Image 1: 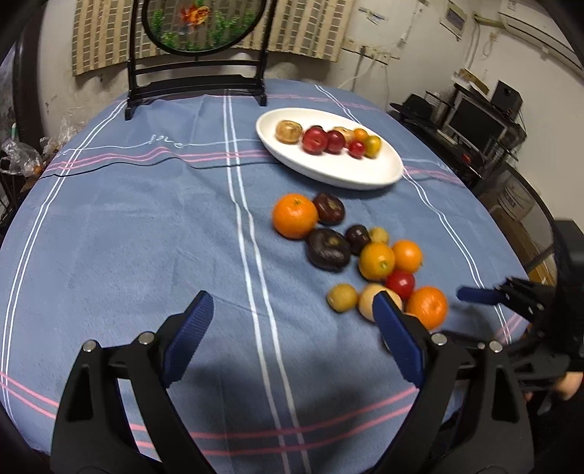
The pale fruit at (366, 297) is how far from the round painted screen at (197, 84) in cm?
Roughly 58.9 cm.
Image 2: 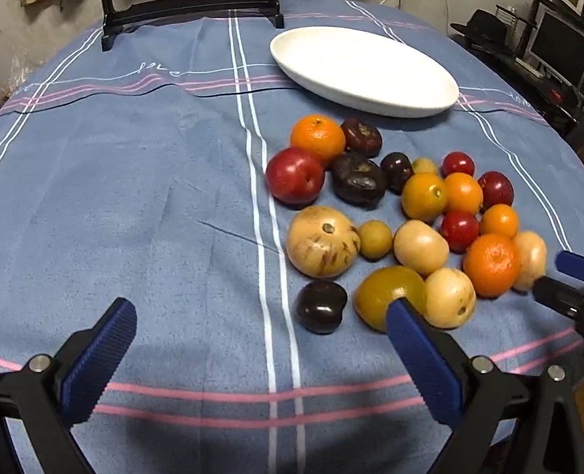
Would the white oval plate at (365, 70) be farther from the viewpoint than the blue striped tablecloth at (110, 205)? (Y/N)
Y
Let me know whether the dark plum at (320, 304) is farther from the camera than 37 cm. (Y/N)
N
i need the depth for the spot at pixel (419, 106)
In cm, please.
The camera is 27.4 cm from the spot at pixel (419, 106).
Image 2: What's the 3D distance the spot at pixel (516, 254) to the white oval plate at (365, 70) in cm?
My estimate is 31.8 cm.
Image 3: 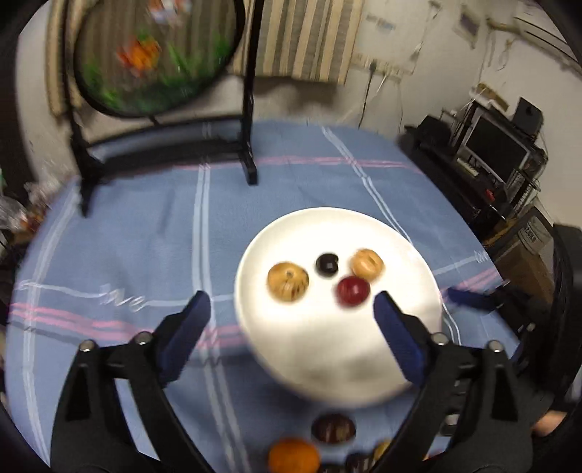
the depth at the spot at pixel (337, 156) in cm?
Somewhere near 46.7 cm.
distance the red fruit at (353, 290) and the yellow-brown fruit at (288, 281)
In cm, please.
approx 7.1 cm
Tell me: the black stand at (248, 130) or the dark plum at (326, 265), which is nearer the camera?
The dark plum.
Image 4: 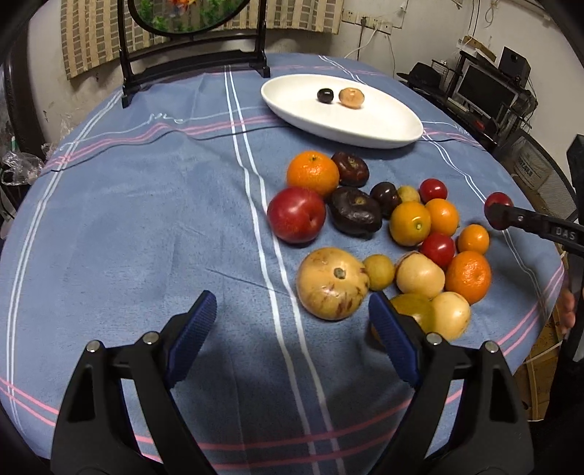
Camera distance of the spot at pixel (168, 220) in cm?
It's about 17.0 cm away.
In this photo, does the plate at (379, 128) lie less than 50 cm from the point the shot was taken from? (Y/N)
Y
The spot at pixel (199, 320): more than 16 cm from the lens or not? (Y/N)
N
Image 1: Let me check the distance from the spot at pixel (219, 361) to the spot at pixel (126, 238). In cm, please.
roughly 15.4 cm
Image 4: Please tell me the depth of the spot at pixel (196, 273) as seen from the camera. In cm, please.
The spot at pixel (196, 273) sits about 14.6 cm away.
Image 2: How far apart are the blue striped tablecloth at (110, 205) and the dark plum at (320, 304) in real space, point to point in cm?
The distance is about 17.2 cm.
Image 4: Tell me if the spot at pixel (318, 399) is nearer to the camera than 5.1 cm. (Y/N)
N
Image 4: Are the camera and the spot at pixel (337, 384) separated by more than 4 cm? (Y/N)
Y
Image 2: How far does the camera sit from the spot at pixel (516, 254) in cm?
18.0 cm or so.
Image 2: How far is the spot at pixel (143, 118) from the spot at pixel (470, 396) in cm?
Roughly 32.5 cm.
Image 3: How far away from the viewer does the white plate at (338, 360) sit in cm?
20.4 cm, roughly.
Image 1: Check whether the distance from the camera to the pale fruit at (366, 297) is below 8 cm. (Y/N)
N
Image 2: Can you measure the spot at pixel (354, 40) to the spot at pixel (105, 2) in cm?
Estimated: 47.6 cm.
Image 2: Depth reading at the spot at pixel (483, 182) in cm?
The spot at pixel (483, 182) sits about 23.2 cm away.
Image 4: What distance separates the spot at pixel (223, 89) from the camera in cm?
Estimated at 35.2 cm.
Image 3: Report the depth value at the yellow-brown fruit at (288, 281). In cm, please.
I'd say 22.6 cm.
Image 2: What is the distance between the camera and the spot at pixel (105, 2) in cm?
I'd say 37.2 cm.
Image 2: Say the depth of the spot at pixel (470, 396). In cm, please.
Approximately 6.3 cm.
